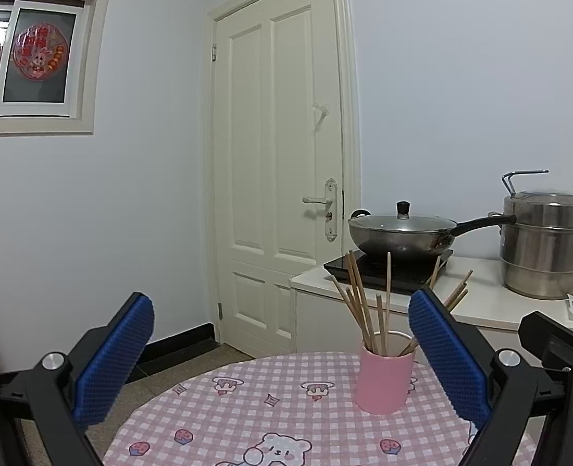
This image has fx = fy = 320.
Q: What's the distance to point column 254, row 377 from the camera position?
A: approximately 52.9 cm
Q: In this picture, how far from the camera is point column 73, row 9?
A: approximately 111.8 cm
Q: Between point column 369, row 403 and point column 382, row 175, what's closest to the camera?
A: point column 369, row 403
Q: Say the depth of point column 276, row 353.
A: approximately 167.0 cm
